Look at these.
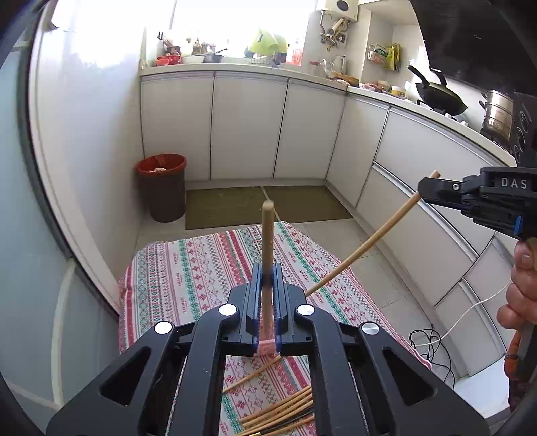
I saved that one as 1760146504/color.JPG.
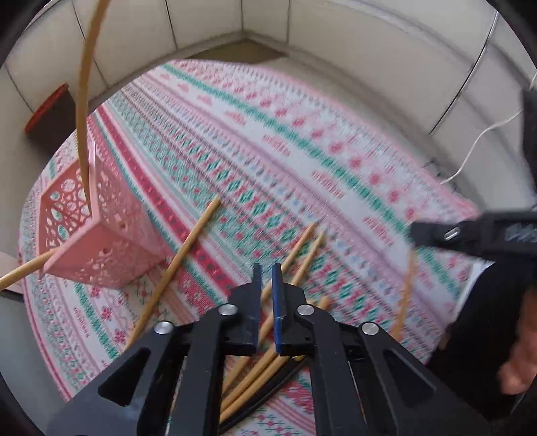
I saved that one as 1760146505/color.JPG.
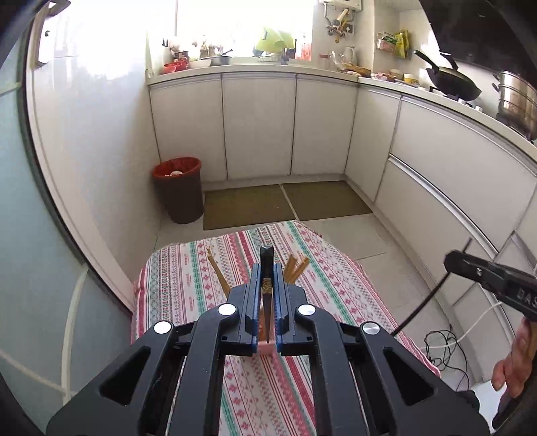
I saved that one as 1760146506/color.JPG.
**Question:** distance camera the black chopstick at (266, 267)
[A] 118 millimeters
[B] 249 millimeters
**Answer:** A

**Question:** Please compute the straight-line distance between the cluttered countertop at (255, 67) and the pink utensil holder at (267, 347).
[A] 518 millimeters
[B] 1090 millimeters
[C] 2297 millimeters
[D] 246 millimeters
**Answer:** B

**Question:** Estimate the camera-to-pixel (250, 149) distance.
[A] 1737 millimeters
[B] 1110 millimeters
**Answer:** B

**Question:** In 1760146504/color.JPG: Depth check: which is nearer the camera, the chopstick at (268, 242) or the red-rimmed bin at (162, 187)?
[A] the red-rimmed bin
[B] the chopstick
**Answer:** B

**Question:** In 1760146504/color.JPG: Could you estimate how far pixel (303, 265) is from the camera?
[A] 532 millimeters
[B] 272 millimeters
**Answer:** A

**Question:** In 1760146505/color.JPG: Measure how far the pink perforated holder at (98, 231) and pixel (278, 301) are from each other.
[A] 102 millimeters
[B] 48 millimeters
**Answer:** A

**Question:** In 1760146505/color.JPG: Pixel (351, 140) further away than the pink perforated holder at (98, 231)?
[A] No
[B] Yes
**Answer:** B

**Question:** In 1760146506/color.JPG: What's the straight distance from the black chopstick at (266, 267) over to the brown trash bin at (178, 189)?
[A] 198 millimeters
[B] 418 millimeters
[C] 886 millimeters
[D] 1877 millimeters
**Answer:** C

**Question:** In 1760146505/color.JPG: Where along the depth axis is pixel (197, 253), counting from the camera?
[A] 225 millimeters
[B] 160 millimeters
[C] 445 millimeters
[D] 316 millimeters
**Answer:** B

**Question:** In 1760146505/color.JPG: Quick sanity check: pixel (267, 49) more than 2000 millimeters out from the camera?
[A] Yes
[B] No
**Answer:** B

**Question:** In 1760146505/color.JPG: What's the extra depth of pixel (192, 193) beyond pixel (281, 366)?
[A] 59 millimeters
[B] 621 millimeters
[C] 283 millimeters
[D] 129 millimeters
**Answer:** A

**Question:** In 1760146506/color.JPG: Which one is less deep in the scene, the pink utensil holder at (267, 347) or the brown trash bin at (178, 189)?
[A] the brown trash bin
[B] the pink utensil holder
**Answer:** B

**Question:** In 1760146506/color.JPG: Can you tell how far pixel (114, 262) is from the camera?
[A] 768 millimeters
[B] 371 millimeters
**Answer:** B

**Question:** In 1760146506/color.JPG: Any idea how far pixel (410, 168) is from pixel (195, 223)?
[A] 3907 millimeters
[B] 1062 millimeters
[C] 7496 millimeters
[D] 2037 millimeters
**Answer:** B

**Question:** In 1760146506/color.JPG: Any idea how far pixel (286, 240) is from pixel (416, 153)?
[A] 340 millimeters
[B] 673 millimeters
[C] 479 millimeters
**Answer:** B

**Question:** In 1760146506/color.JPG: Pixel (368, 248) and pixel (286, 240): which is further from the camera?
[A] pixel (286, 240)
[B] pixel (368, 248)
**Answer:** B

